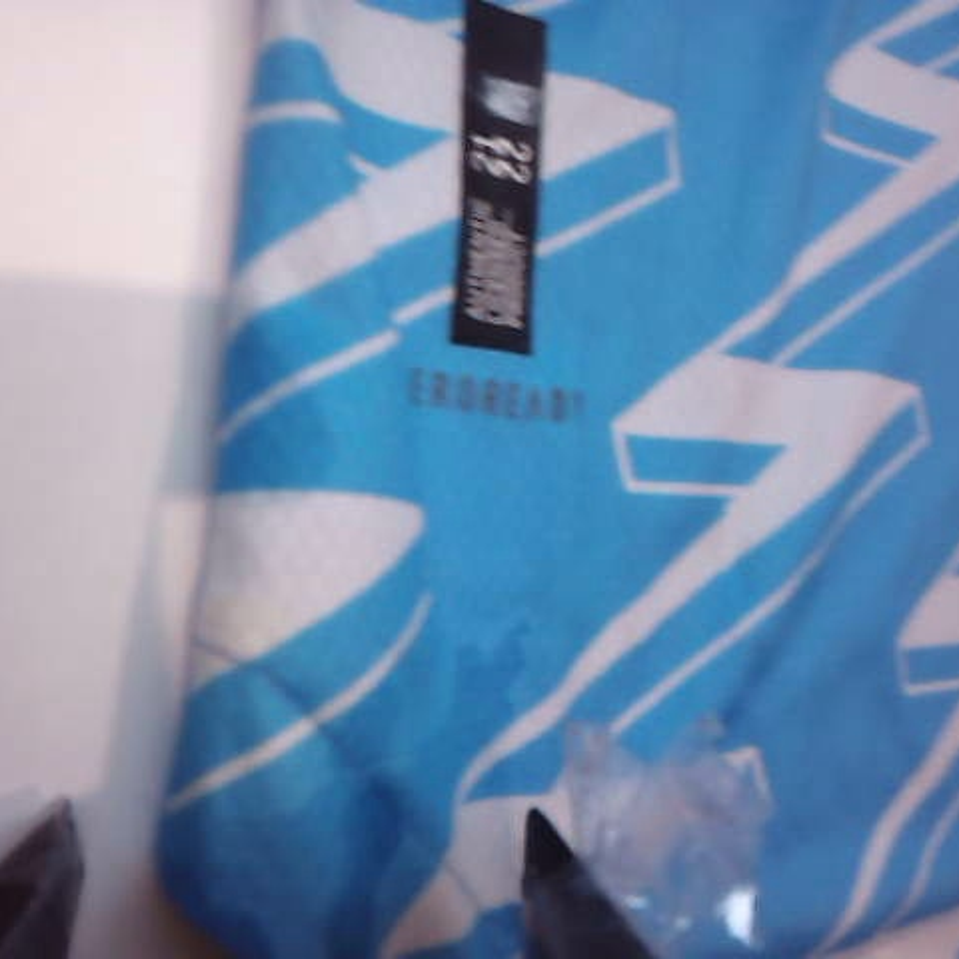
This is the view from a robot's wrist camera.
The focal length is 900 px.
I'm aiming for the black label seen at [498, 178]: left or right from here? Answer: Right
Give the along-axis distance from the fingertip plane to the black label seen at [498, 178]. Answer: 0.076 metres
